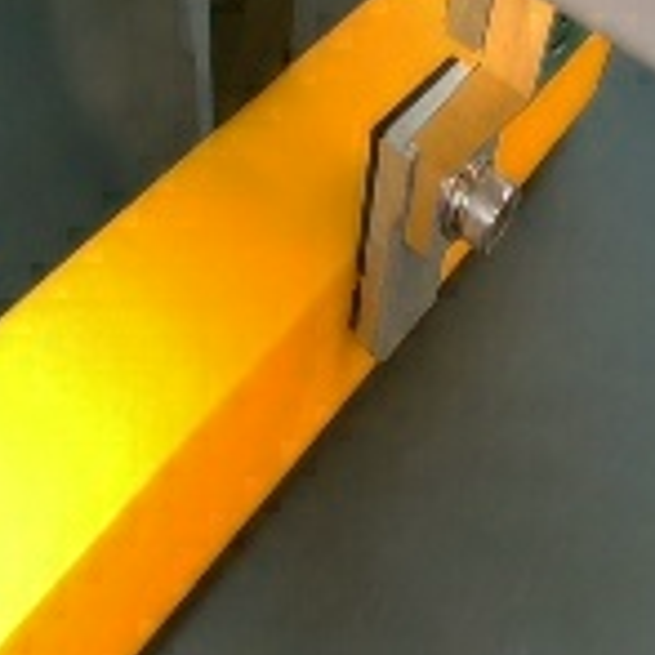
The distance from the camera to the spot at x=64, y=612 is 10.9 cm.
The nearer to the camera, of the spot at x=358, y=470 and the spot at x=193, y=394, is the spot at x=193, y=394.
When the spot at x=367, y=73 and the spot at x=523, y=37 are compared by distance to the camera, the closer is the spot at x=523, y=37.
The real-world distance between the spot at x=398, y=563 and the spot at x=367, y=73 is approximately 8.4 cm.
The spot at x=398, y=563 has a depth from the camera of 14.9 cm.
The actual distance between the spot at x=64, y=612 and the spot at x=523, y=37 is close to 10.1 cm.
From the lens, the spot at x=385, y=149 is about 12.1 cm away.
